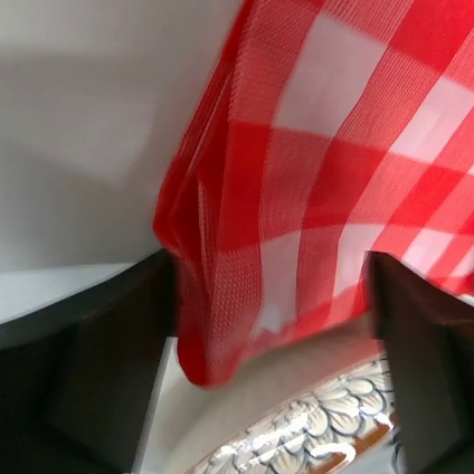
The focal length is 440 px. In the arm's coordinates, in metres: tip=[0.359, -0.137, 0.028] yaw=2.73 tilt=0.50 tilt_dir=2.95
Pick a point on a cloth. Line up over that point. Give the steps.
Cloth: pixel (385, 98)
Going straight down, the gripper lands at: (274, 258)
Offset right in the picture ~ 0.045 m
Offset up in the picture ~ 0.044 m
Picture right, in the arm's axes = (cos(yaw), sin(yaw)) = (cos(2.73), sin(2.73)) = (-0.916, 0.400)
Picture up, in the arm's axes = (-sin(yaw), cos(yaw)) = (-0.400, -0.916)
Move = offset right * picture right + offset up * picture up = 0.045 * (-0.916, 0.400) + 0.044 * (-0.400, -0.916) = (-0.059, -0.022) m
Target = tip + move = (0.359, -0.137) + (-0.059, -0.022) = (0.300, -0.159) m
Distance to move = sqrt((-0.059)**2 + (-0.022)**2) = 0.063 m
Already lined up (within 0.02 m)? 0.063 >= 0.02, so no
